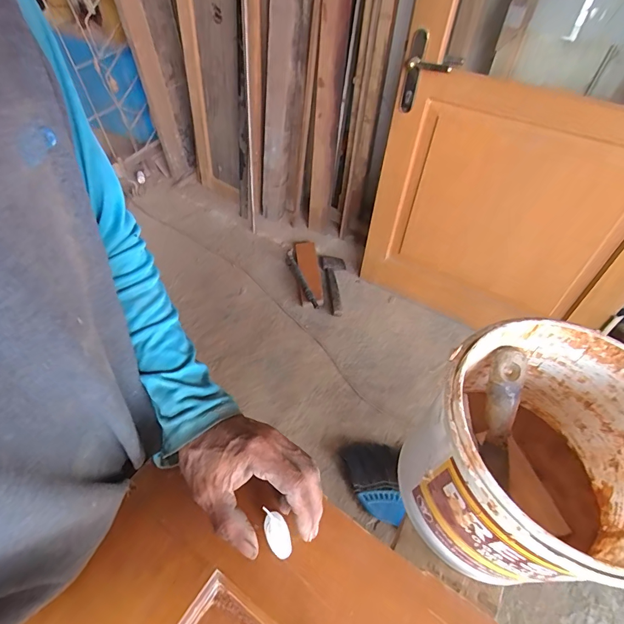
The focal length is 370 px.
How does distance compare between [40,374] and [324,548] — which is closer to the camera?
[40,374]

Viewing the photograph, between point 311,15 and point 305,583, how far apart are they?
1.592 metres

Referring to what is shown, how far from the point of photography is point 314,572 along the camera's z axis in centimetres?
33.3

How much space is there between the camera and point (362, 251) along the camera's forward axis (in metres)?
1.737

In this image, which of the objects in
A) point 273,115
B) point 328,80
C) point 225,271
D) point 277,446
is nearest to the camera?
point 277,446

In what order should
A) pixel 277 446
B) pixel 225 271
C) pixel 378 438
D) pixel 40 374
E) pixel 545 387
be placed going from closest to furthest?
pixel 40 374
pixel 277 446
pixel 545 387
pixel 378 438
pixel 225 271

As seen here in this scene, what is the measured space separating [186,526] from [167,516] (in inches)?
0.85

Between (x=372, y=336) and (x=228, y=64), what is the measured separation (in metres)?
1.228

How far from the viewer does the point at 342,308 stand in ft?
5.294

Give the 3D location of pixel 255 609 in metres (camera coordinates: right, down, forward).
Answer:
(-0.048, 0.253, 0.319)

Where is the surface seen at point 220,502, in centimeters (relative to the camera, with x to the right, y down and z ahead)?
(-7.8, 16.2, 31.8)

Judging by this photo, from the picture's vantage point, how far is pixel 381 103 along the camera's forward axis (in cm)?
132.8

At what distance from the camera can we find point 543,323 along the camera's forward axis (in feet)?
1.033

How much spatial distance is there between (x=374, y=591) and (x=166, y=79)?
2.107 m

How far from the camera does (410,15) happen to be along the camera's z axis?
3.681 ft

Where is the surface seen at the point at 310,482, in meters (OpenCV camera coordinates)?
(-0.001, 0.152, 0.336)

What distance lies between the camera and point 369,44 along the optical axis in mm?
1281

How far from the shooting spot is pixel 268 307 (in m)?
1.612

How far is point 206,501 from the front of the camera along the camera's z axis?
1.049 ft

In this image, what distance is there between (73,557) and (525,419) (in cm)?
45.6

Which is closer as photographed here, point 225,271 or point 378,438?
point 378,438

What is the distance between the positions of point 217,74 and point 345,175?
67.1 centimetres

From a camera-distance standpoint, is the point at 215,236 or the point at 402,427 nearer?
the point at 402,427
